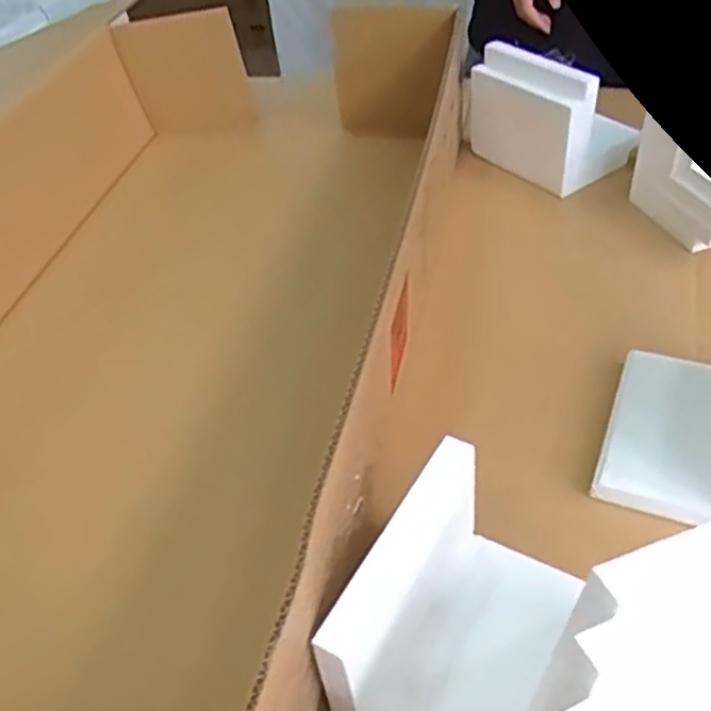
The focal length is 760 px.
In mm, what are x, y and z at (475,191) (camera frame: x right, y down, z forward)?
(151, -207, 957)

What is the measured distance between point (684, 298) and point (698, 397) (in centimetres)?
18.0

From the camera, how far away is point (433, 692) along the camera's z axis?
48.8 cm

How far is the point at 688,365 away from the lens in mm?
676

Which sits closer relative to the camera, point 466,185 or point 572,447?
point 572,447

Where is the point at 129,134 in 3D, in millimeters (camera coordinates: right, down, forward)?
(-327, -319, 1097)

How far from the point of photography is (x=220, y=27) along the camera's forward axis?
3.533ft

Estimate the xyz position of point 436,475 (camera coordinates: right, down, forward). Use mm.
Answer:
(53, 77, 489)

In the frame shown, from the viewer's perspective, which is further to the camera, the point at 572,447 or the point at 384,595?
the point at 572,447

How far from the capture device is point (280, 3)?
1.872m

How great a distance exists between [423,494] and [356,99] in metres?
0.691

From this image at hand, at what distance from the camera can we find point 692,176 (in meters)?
0.808

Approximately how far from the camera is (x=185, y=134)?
1.125 metres

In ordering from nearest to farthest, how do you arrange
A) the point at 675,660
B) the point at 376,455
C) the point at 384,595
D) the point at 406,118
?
1. the point at 675,660
2. the point at 384,595
3. the point at 376,455
4. the point at 406,118

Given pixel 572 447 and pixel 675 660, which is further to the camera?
pixel 572 447

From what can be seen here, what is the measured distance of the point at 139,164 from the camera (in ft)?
3.605

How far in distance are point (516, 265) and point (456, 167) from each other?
0.663ft

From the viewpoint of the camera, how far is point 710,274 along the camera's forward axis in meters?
0.816

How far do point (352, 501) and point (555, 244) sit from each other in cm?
49.8

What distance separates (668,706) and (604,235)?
0.646 m

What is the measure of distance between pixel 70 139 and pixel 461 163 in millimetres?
528

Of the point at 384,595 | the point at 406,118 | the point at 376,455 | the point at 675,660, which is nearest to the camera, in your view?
the point at 675,660

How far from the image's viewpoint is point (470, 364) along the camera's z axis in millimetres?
732
